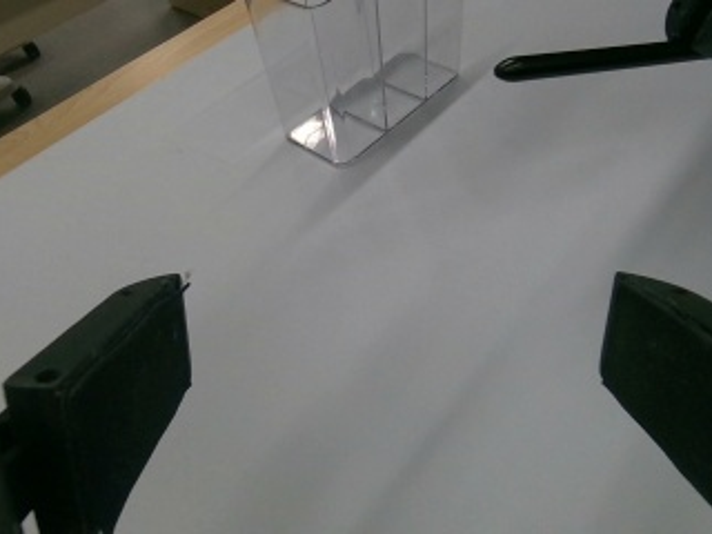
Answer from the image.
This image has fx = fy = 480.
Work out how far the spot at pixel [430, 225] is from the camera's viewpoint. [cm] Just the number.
26.8
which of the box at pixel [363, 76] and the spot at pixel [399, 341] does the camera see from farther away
box at pixel [363, 76]
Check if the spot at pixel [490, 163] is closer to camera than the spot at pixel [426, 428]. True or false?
False.
